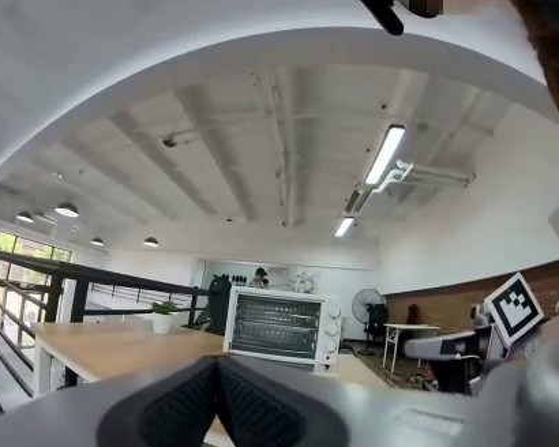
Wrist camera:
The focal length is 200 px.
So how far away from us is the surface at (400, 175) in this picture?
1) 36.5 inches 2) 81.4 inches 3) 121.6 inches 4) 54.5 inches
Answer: 3
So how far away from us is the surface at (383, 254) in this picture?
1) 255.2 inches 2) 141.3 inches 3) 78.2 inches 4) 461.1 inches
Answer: 1
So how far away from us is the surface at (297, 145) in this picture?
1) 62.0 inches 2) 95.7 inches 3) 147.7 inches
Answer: 3
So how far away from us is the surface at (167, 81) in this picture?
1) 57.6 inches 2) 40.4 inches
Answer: 2
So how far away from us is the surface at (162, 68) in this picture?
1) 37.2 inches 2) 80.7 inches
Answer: 1
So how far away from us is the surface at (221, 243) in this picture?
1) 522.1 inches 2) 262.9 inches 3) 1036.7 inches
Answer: 2
